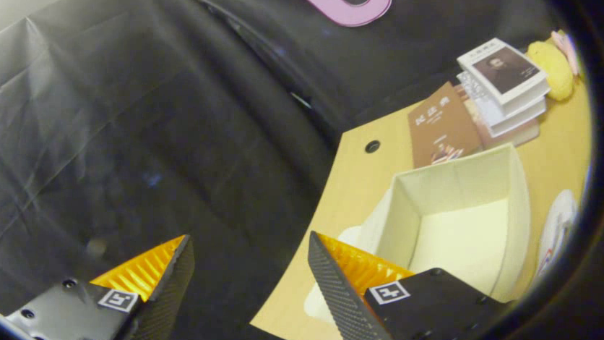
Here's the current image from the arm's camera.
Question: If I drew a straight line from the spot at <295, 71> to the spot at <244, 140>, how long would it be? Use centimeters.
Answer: 45.0 cm

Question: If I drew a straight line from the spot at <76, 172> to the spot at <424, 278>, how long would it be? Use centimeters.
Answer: 69.7 cm

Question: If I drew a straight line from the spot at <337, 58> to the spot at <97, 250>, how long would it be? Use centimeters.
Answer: 110.0 cm

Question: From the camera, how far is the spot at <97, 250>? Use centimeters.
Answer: 41.4 cm

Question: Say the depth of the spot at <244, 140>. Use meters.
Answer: 0.768 m

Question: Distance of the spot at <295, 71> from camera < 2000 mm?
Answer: yes

